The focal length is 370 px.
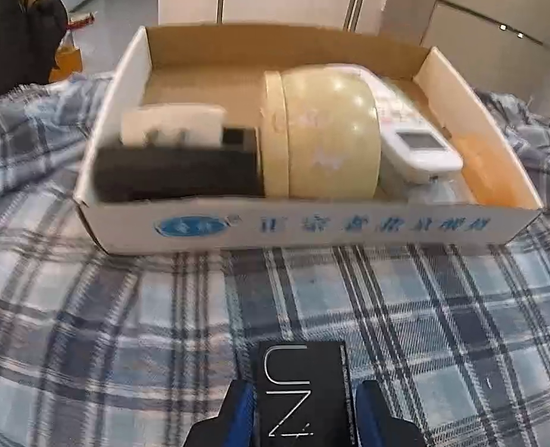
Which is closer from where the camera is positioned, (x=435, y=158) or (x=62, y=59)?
(x=435, y=158)

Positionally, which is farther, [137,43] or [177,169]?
[137,43]

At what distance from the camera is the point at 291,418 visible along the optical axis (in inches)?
4.24

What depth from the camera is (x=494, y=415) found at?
129mm

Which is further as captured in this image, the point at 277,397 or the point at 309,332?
the point at 309,332

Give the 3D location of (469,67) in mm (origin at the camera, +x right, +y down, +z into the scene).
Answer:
(651, -582, 1071)

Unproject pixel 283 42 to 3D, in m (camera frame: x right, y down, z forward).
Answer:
(0.004, -0.144, 0.265)

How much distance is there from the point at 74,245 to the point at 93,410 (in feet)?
0.275

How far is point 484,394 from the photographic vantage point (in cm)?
13.5

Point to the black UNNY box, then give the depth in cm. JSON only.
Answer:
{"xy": [309, 433], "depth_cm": 10.5}

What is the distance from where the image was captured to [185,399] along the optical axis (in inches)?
4.90

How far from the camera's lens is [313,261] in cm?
17.4

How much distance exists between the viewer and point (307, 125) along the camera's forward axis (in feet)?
0.452

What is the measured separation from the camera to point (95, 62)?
1.850 metres

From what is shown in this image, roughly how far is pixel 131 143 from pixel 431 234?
0.493ft

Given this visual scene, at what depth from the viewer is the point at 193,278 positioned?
160 mm

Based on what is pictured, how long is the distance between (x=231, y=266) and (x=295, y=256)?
1.23 inches

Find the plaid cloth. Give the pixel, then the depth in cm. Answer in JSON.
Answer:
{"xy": [7, 359], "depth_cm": 12.4}

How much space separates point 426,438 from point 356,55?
27.7cm

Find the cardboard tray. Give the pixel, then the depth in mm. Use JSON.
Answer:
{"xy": [305, 233], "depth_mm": 167}
